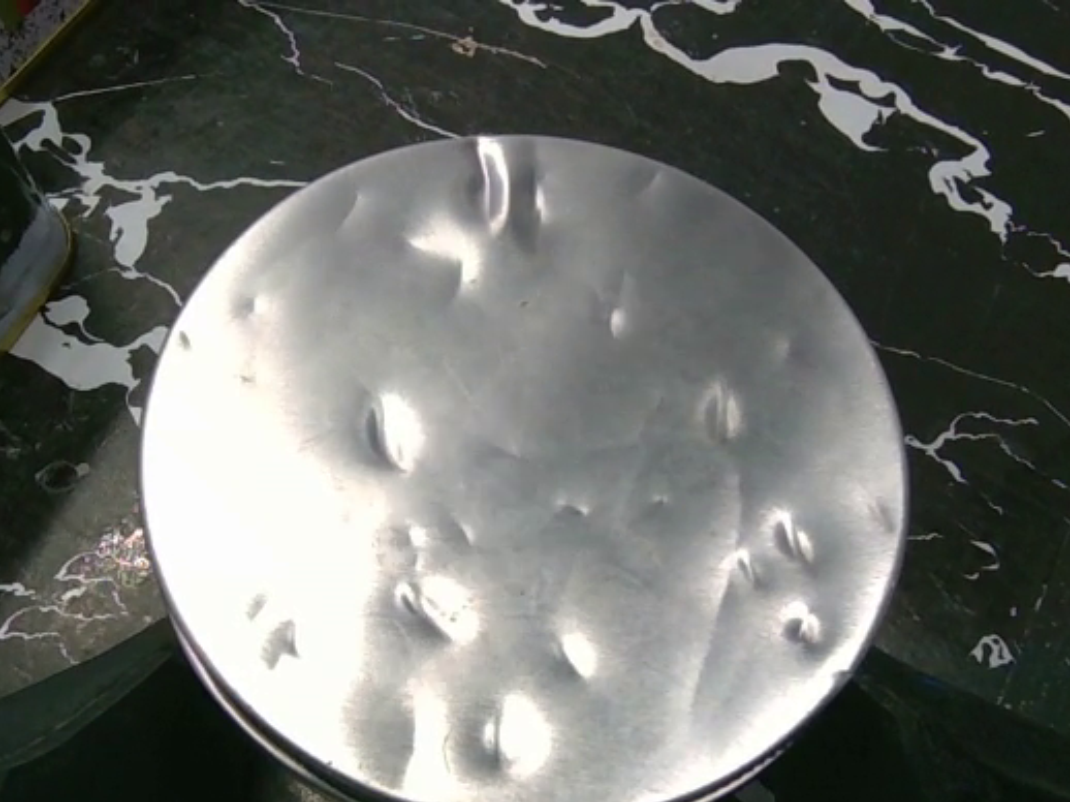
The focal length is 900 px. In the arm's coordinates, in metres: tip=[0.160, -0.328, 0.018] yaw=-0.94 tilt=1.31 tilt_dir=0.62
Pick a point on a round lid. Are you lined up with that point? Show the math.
Round lid: pixel (527, 490)
Spot straight below the gripper: (506, 611)
Error right in the image ≈ -0.001 m
Error up in the image ≈ -0.007 m (measured parallel to the ground, though from here the point appears above the landing spot)
Image right, in the arm's axes = (cos(yaw), sin(yaw)) = (cos(-0.94), sin(-0.94)) = (0.590, -0.808)
Image up, in the arm's axes = (-sin(yaw), cos(yaw)) = (0.808, 0.590)
Move = error right * image right + error up * image up = -0.001 * (0.590, -0.808) + (-0.007) * (0.808, 0.590) = (-0.006, -0.003) m
Target = tip + move = (0.160, -0.328) + (-0.006, -0.003) = (0.154, -0.331) m
Length of the move = sqrt((-0.006)^2 + (-0.003)^2) = 0.007 m
Lined up (within 0.02 m)? 0.007 < 0.02, so yes
